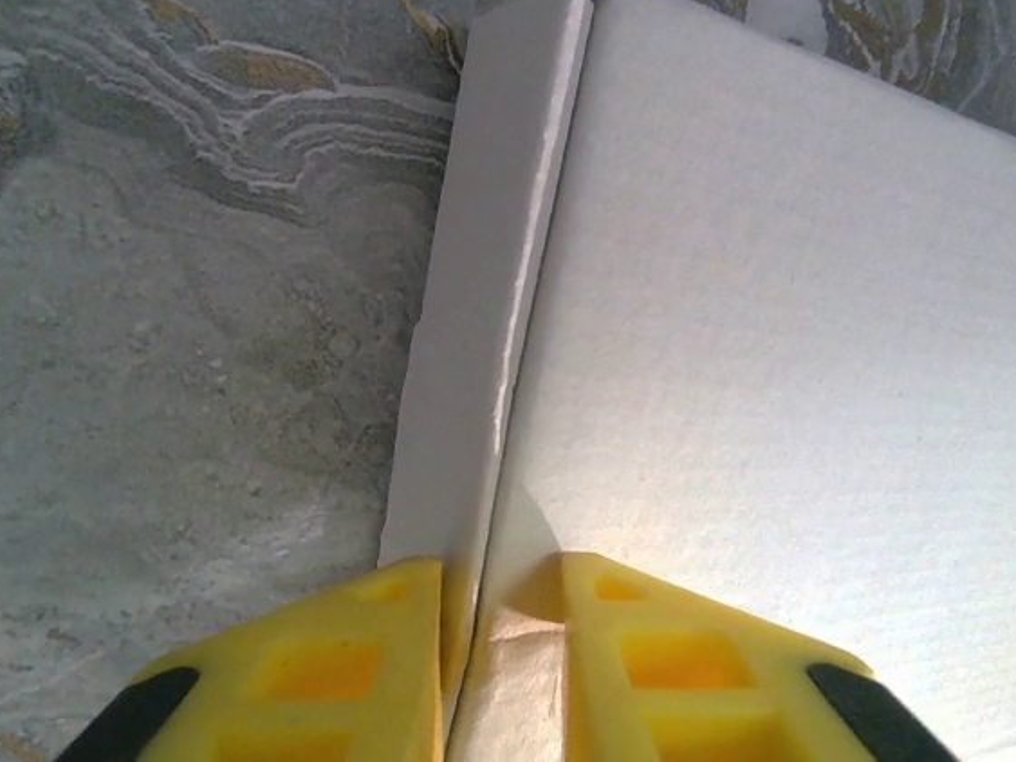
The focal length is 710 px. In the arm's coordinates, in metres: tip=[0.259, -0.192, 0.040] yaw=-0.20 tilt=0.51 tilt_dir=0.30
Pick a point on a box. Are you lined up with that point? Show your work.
Box: at (737, 333)
Spot straight below the gripper: (495, 594)
Gap right in the image ≈ 0.041 m
Gap up in the image ≈ 0.031 m
Image right, in the arm's axes = (cos(yaw), sin(yaw)) = (cos(-0.20), sin(-0.20)) = (0.980, -0.199)
Image up, in the arm's axes = (-sin(yaw), cos(yaw)) = (0.199, 0.980)
Move = gap right * image right + gap up * image up = 0.041 * (0.980, -0.199) + 0.031 * (0.199, 0.980) = (0.046, 0.022) m
New position = tip + move = (0.259, -0.192) + (0.046, 0.022) = (0.305, -0.170) m
Length of the move = sqrt(0.046^2 + 0.022^2) = 0.051 m
Lined up (within 0.02 m)? 0.051 >= 0.02, so no
